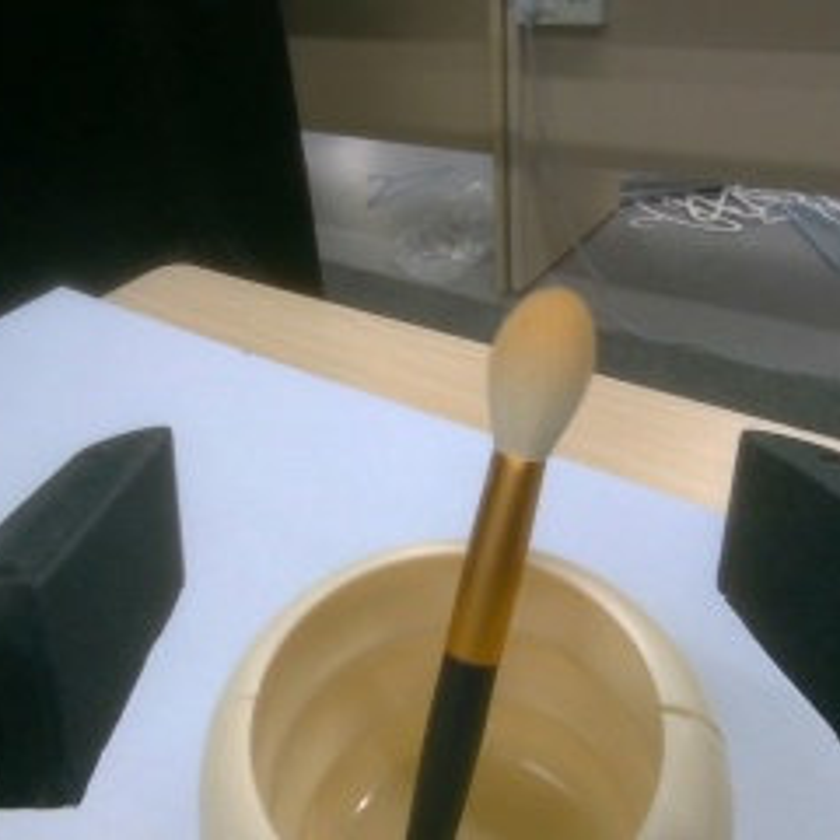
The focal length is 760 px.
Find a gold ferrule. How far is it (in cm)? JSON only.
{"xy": [512, 484], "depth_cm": 15.6}
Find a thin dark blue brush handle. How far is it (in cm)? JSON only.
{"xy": [467, 680], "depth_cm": 16.2}
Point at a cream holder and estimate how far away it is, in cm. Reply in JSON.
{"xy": [607, 754], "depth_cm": 19.3}
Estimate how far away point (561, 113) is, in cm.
155.4
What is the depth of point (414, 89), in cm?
174.2
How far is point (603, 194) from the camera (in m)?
2.084
